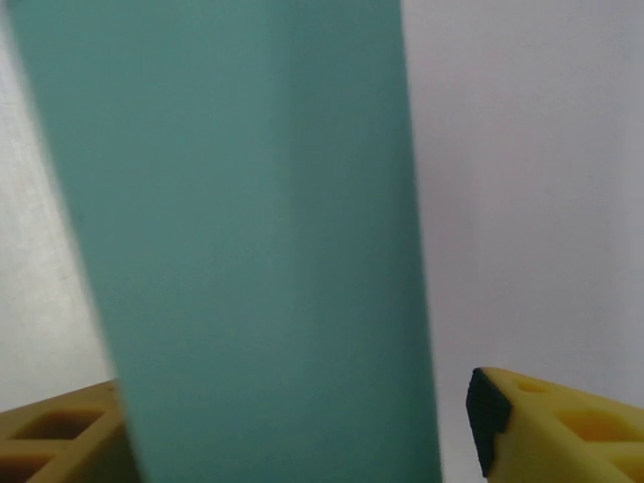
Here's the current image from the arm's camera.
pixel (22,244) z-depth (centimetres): 14
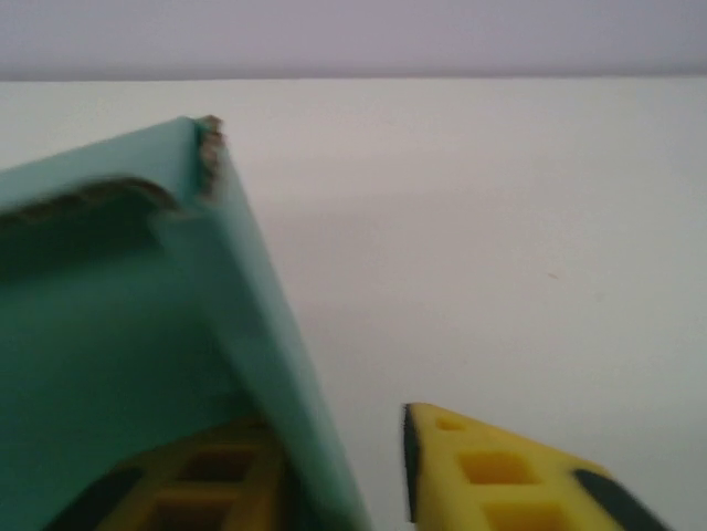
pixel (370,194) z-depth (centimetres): 30
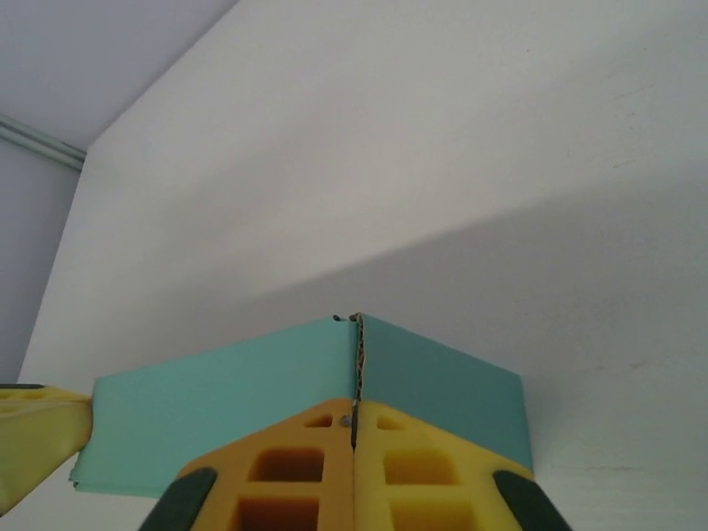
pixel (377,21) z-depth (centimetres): 31
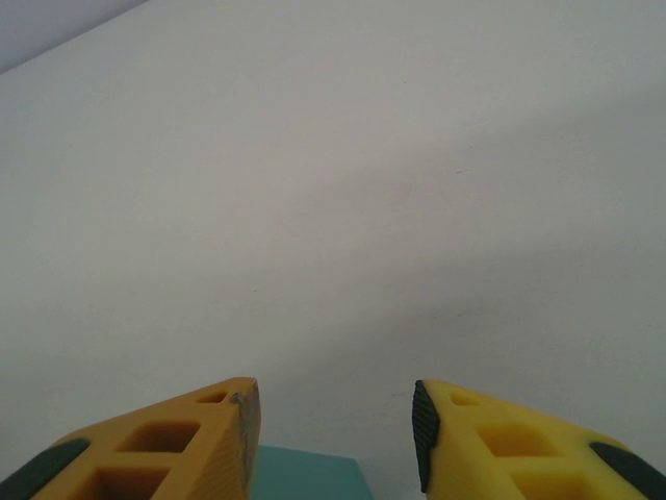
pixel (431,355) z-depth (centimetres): 18
